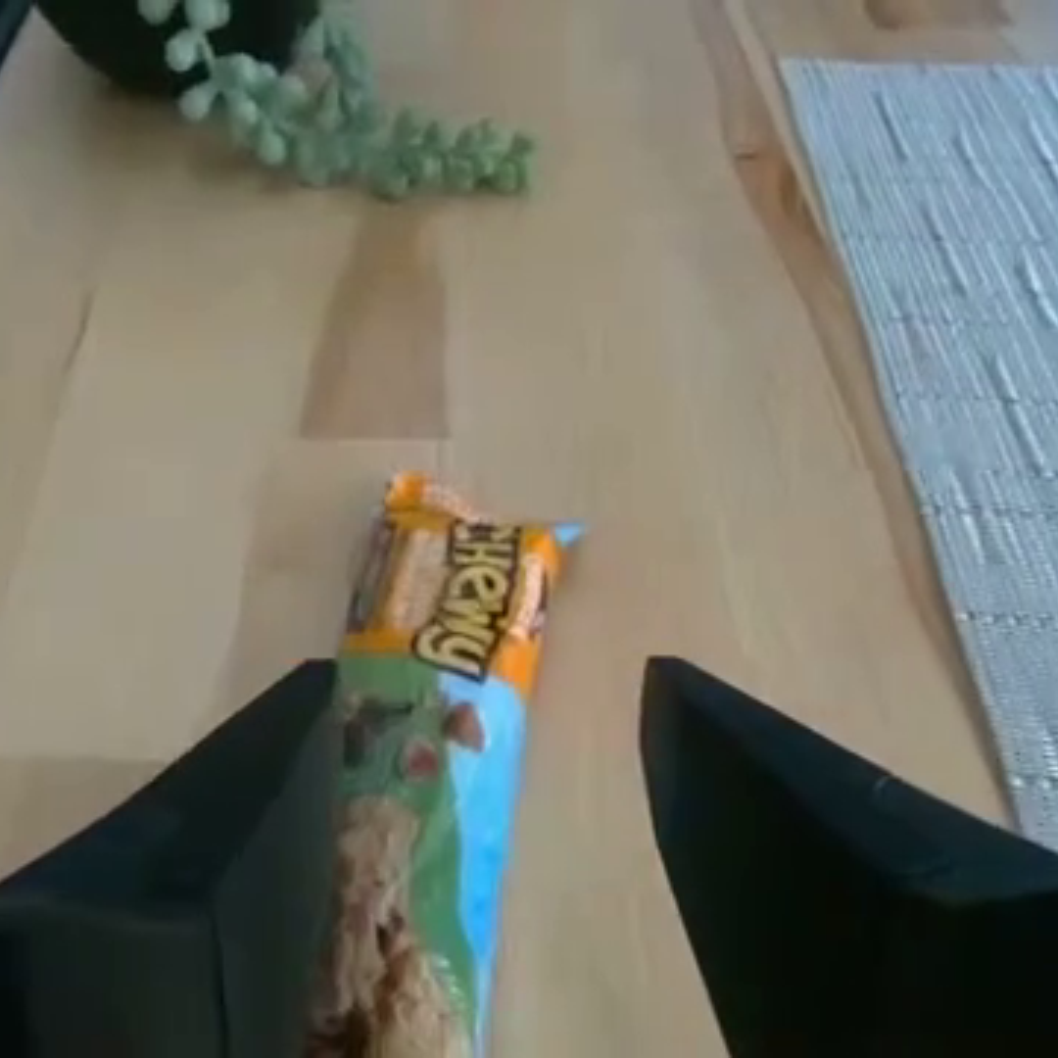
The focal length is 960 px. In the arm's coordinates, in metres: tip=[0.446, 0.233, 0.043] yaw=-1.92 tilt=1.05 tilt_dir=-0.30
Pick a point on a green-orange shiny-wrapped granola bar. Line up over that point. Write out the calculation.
Green-orange shiny-wrapped granola bar: pixel (430, 771)
Where the gripper would land: (497, 816)
Gap right in the image: about -0.009 m
Gap up in the image: about 0.004 m
Image right, in the arm's axes = (cos(yaw), sin(yaw)) = (cos(-1.92), sin(-1.92)) = (-0.342, -0.940)
Image up, in the arm's axes = (-sin(yaw), cos(yaw)) = (0.940, -0.342)
Move = gap right * image right + gap up * image up = -0.009 * (-0.342, -0.940) + 0.004 * (0.940, -0.342) = (0.007, 0.007) m
Target = tip + move = (0.446, 0.233) + (0.007, 0.007) = (0.453, 0.240) m
Distance to move = sqrt(0.007^2 + 0.007^2) = 0.010 m
Lined up to begin with (within 0.02 m)? 0.010 < 0.02, so yes
